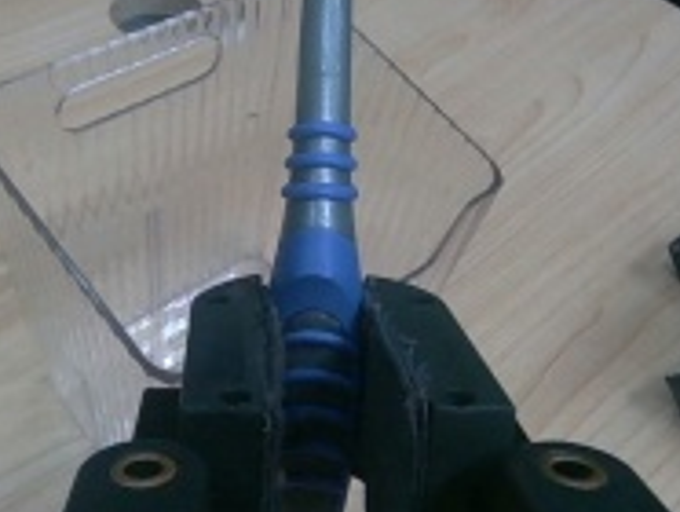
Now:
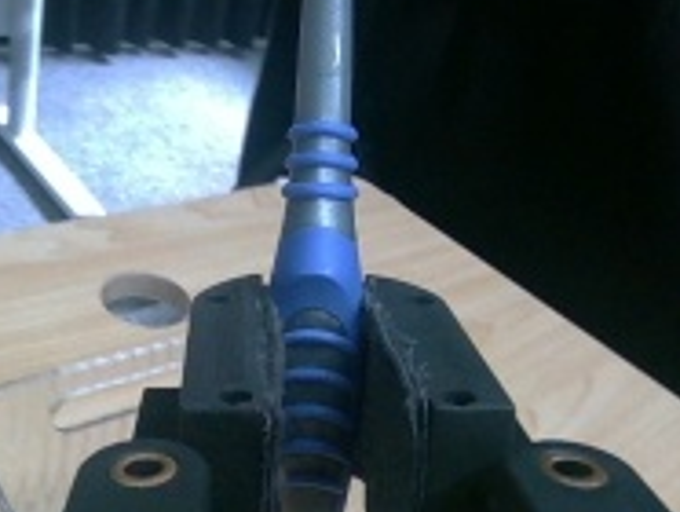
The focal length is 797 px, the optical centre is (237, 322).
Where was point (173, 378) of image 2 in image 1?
[177, 65]
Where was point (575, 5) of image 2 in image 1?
out of view
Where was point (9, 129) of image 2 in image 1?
out of view
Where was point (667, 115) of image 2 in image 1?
out of view
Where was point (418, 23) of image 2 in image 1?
out of view
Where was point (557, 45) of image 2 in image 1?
out of view
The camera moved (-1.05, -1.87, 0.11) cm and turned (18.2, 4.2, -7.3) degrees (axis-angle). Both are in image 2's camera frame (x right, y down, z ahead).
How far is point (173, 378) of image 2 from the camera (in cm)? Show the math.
In image 1: (177, 65)
Lens distortion: small
Corrected for the turn = (177, 65) rotated by (-18.2, -4.2, 7.3) degrees = (138, 316)
Parallax in y = 316 − 378 = -62 px
Pixels from centre = 316 − 322 = -6 px
Depth = (focal length × move down − pixels from centre × move ahead) ÷ parallax = (797 × (-1.87) − (-6) × 0.11) ÷ (-62) = (-1490.39 − (-0.66)) ÷ (-62) = -1489.73 ÷ (-62) = 24.0 cm
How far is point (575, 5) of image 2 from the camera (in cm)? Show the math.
In image 1: out of view, so can't triangulate
Depth by eye ≈ 128.7 cm
